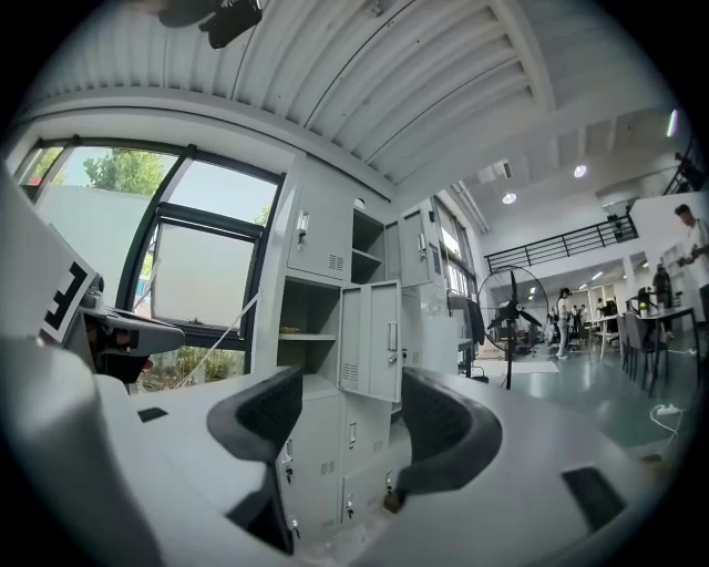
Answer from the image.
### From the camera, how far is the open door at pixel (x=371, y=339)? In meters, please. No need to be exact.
Approximately 0.59 m

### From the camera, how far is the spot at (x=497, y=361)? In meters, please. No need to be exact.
Approximately 2.83 m

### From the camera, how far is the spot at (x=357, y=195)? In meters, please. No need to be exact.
Approximately 1.52 m

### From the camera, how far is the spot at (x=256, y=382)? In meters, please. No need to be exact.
Approximately 0.06 m

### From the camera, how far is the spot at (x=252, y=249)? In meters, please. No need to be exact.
Approximately 1.19 m

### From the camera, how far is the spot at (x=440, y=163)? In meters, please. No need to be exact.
Approximately 1.32 m

